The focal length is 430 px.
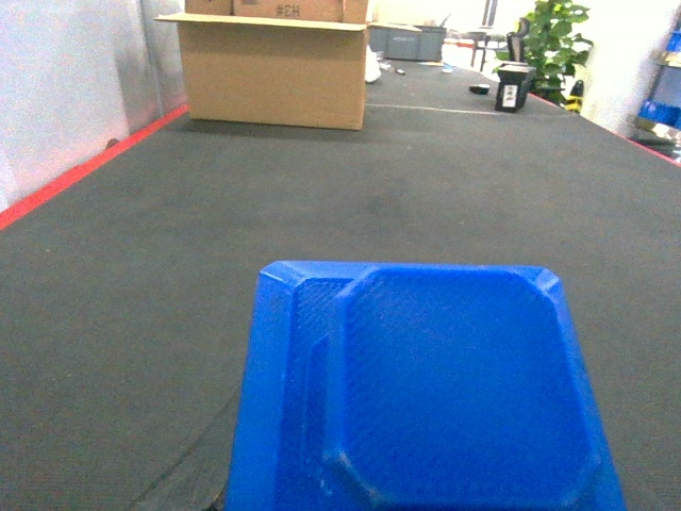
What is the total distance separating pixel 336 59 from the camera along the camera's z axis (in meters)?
1.04

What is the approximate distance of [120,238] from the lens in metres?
0.58

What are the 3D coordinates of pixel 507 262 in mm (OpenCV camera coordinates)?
(208, -5, 577)

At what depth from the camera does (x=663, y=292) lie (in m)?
0.53

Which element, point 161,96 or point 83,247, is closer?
point 83,247

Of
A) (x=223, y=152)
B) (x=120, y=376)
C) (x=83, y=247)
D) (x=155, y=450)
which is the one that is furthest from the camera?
(x=223, y=152)

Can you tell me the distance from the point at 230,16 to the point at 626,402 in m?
1.04

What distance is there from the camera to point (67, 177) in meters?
0.78

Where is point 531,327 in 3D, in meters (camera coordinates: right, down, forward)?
(0.027, 0.009, 0.066)

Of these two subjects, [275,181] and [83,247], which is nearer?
[83,247]

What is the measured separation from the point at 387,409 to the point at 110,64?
110.4 centimetres

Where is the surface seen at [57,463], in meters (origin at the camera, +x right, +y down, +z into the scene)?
(-0.207, 0.139, 0.300)

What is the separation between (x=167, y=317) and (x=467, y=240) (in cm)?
41.3

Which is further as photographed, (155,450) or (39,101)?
(39,101)

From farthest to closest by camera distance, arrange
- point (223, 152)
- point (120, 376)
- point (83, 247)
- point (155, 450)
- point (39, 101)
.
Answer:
point (223, 152) > point (39, 101) > point (83, 247) > point (120, 376) > point (155, 450)

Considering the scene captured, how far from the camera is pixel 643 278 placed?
1.831 feet

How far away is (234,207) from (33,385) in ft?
1.29

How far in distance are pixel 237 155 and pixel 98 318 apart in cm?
55.9

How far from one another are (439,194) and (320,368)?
0.75 m

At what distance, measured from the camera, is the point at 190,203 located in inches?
27.07

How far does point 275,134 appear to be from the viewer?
106.5cm

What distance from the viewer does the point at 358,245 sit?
1.955ft

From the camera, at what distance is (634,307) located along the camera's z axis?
50.0 centimetres
